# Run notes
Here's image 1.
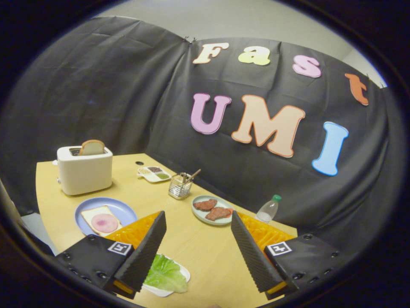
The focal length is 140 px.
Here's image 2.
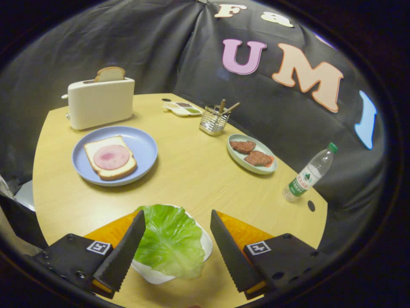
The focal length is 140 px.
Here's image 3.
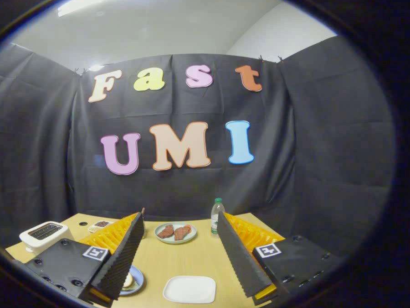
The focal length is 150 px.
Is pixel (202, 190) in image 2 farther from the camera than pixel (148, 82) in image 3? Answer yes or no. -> No
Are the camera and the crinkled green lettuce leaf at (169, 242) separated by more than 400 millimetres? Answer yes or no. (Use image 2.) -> No
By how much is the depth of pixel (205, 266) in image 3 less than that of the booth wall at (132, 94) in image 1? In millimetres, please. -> 491 millimetres
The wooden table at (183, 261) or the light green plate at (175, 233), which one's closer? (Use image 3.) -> The wooden table
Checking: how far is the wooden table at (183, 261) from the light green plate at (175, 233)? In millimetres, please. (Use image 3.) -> Approximately 209 millimetres
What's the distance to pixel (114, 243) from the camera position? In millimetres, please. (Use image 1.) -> Approximately 57 millimetres
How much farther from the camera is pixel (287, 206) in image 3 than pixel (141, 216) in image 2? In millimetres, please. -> 773 millimetres
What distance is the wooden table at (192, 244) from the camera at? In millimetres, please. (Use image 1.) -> Approximately 352 millimetres
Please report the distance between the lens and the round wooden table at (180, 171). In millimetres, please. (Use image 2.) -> Approximately 329 millimetres
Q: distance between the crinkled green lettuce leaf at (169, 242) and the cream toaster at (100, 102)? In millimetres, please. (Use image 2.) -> Approximately 421 millimetres
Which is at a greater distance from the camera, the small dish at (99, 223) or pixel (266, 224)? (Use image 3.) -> Pixel (266, 224)
